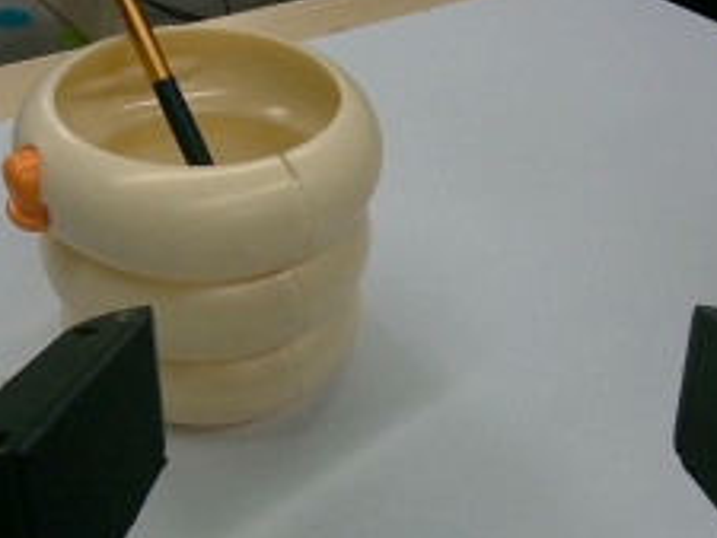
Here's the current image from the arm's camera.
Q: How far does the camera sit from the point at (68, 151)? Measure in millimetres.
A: 171
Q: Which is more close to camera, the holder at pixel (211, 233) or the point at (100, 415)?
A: point at (100, 415)
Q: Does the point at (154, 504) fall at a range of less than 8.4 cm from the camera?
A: no
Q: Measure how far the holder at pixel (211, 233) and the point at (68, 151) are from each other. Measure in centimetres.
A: 4.1
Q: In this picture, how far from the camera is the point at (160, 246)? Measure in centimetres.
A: 17.2
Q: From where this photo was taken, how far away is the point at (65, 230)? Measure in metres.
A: 0.176
